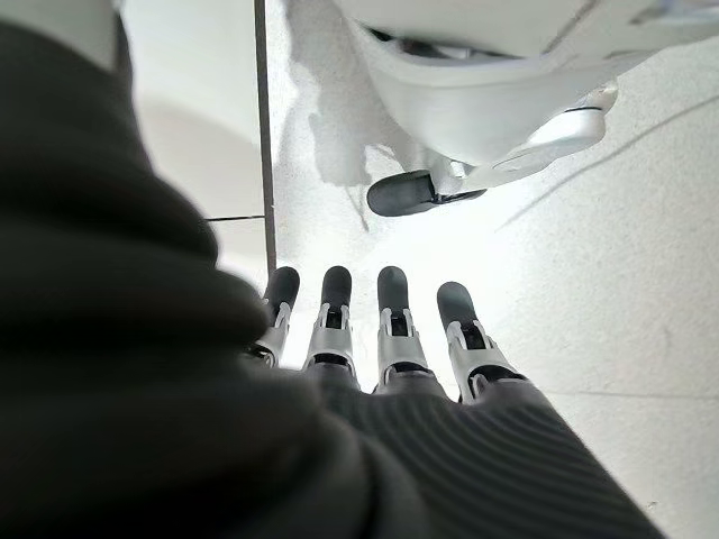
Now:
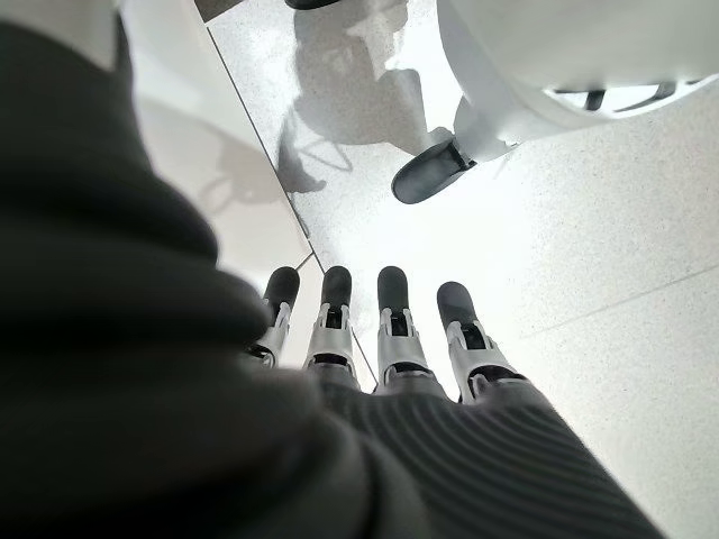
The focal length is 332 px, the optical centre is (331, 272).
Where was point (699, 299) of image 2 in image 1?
[604, 418]
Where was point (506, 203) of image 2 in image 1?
[465, 253]
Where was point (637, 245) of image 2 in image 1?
[567, 343]
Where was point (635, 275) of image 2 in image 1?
[553, 370]
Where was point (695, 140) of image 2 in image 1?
[663, 270]
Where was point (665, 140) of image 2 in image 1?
[633, 258]
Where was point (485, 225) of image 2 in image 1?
[439, 265]
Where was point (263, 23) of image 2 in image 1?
out of view
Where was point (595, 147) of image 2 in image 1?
[566, 237]
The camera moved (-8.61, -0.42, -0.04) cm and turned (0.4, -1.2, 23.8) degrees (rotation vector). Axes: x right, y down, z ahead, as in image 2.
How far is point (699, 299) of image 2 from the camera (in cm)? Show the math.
Same point in image 1: (604, 418)
Lens distortion: too large to triangulate
Estimated depth ≈ 54.3 cm
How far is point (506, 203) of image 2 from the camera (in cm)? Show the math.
Same point in image 1: (465, 253)
Lens distortion: small
Corrected for the turn = (465, 253) rotated by (-0.4, 1.2, -23.8) degrees = (454, 201)
Parallax in x = 454 - 506 = -52 px
Pixels from centre = 454 - 331 = 123 px
Depth = (focal length · move right - pixels from centre · move ahead) / parallax = (332 · (-8.61) - 123 · (-0.04)) / (-52) = (-2858.52 - (-4.92)) / (-52) = -2853.6 / (-52) = 54.9 cm
